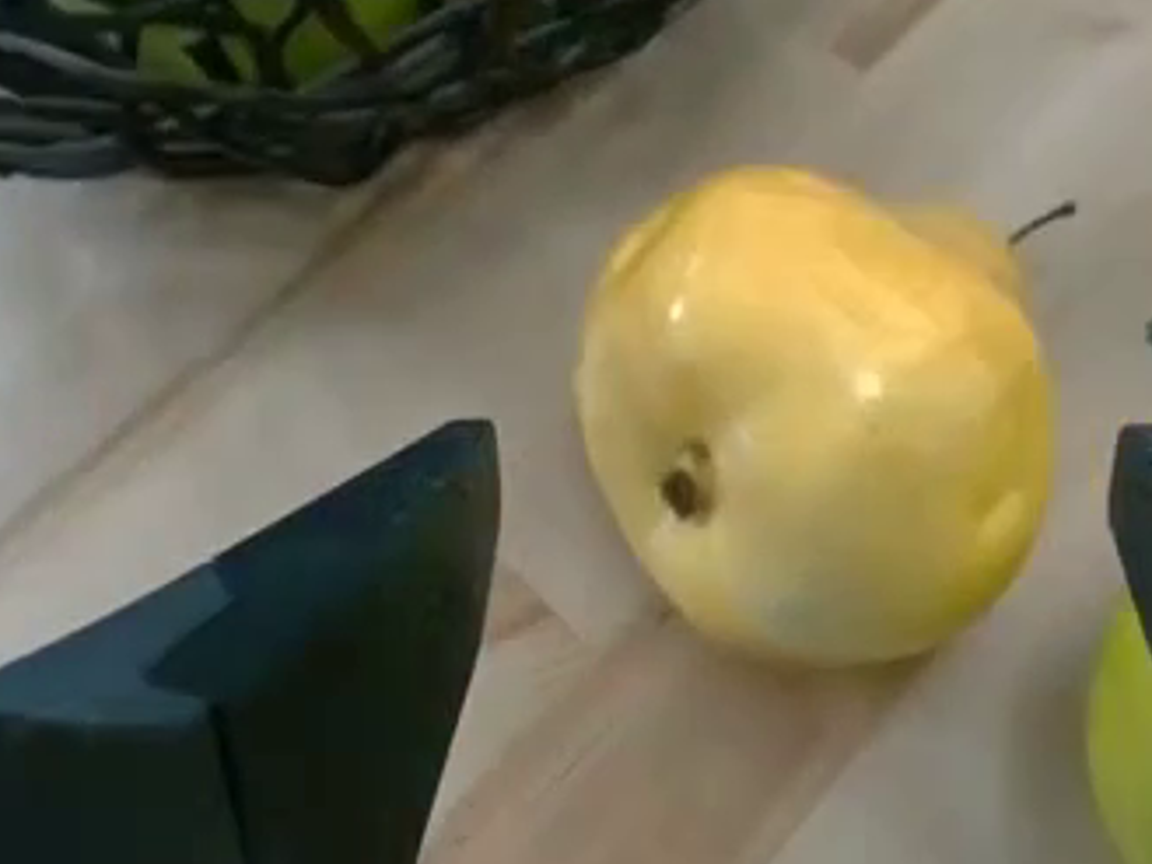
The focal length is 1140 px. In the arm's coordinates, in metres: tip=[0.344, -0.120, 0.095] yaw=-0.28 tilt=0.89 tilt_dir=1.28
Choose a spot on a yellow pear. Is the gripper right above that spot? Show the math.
Yellow pear: pixel (824, 456)
Spot straight below the gripper: (773, 631)
Gap right in the picture ≈ 0.007 m
Gap up in the picture ≈ 0.020 m
Picture right, in the arm's axes = (cos(yaw), sin(yaw)) = (cos(-0.28), sin(-0.28)) = (0.961, -0.276)
Picture up, in the arm's axes = (-sin(yaw), cos(yaw)) = (0.276, 0.961)
Move = gap right × picture right + gap up × picture up = 0.007 × (0.961, -0.276) + 0.020 × (0.276, 0.961) = (0.012, 0.017) m
New position = tip + move = (0.344, -0.120) + (0.012, 0.017) = (0.356, -0.103) m
Distance to move = √(0.012² + 0.017²) = 0.021 m
Lined up (within 0.02 m)? 0.021 ≥ 0.02, so no
